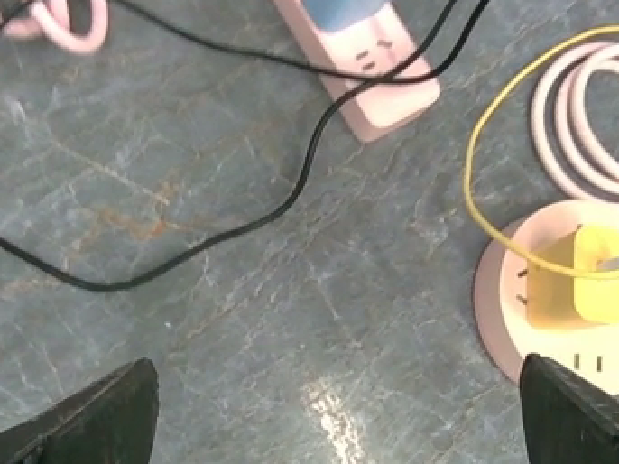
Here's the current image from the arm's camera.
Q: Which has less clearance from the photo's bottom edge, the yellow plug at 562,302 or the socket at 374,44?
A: the yellow plug
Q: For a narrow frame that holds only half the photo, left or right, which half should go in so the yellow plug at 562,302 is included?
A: right
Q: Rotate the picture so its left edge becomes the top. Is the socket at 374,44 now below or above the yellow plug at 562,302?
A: above
